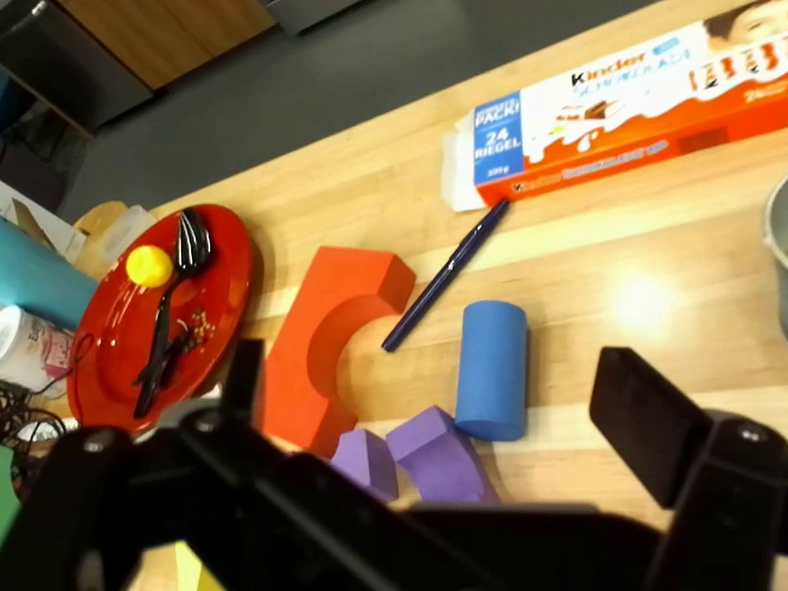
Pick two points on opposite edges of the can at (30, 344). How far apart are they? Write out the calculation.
Actual size ≈ 7.3 cm
Opposite edges: (16, 383), (40, 318)
Apparent size = √((40 − 16)² + (383 − 318)²) = 69 px
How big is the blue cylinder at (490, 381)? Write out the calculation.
Actual size ≈ 8.2 cm
Opposite edges: (490, 440), (492, 301)
Apparent size = √((492 − 490)² + (440 − 301)²) = 139 px
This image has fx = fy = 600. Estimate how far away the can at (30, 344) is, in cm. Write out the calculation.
Depth = focal length × actual size / apparent size = 600 × 7.3 / 69 = 63.5 cm
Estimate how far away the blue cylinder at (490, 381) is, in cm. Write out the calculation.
Depth = focal length × actual size / apparent size = 600 × 8.2 / 139 = 35.4 cm
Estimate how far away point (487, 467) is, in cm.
35.6
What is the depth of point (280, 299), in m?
0.544
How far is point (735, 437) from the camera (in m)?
0.113
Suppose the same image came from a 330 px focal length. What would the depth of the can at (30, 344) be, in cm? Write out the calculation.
Depth = focal length × actual size / apparent size = 330 × 7.3 / 69 = 34.9 cm
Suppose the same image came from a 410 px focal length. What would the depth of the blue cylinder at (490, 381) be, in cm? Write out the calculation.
Depth = focal length × actual size / apparent size = 410 × 8.2 / 139 = 24.2 cm
